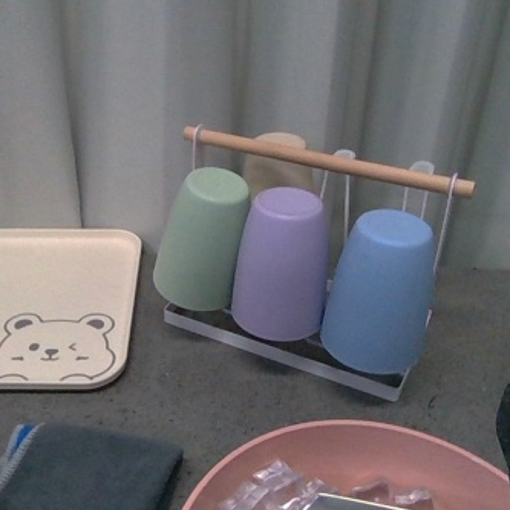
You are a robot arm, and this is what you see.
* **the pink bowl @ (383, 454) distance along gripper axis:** 17.1 centimetres
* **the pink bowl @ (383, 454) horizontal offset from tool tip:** Right 10.5 centimetres
